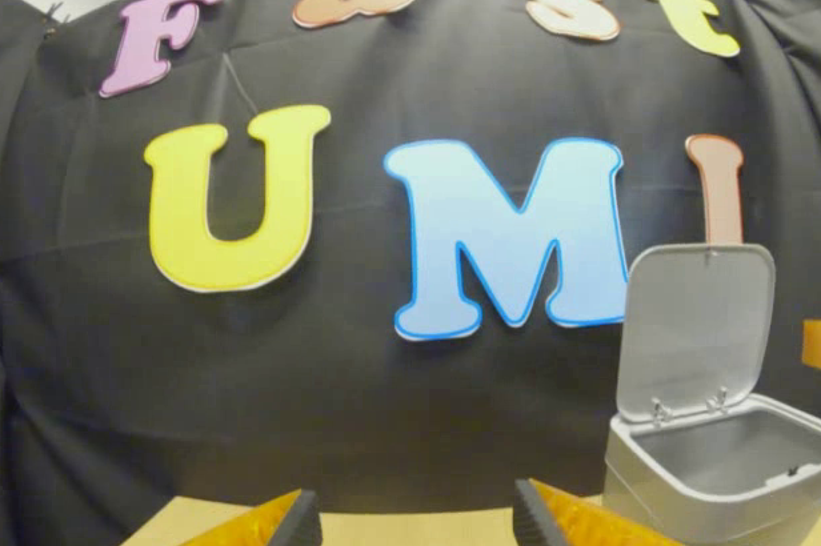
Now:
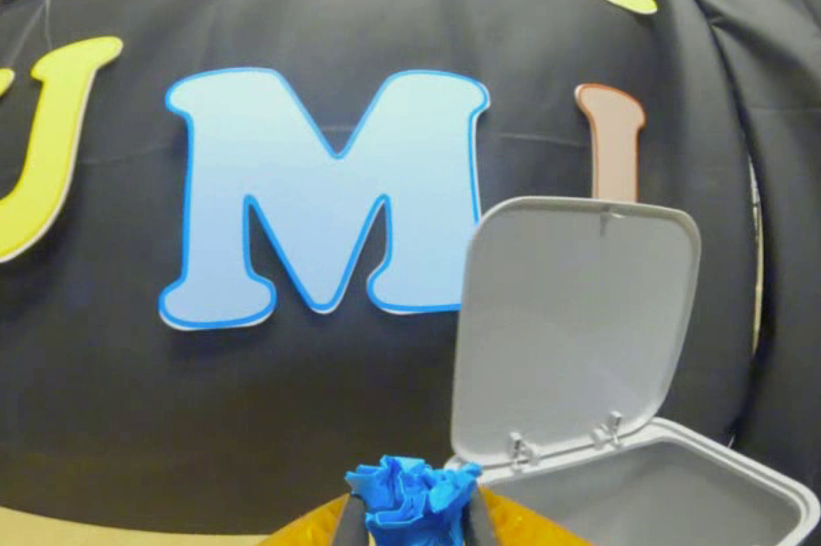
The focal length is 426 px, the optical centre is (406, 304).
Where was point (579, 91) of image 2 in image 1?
[688, 142]
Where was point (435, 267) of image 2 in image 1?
[593, 292]
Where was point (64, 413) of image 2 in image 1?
[295, 408]
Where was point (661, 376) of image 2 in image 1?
[754, 364]
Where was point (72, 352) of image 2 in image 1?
[311, 359]
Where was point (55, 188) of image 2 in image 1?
[299, 233]
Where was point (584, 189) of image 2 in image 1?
[700, 227]
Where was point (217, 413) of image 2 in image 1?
[430, 404]
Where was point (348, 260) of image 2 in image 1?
[532, 288]
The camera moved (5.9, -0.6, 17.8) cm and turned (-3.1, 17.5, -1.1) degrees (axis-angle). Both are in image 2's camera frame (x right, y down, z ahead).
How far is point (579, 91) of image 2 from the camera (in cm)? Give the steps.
In image 1: (688, 142)
Lens distortion: too large to triangulate
Estimated depth ≈ 51.4 cm
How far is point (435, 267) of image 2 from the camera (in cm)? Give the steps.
In image 1: (593, 292)
Lens distortion: too large to triangulate
Estimated depth ≈ 48.3 cm
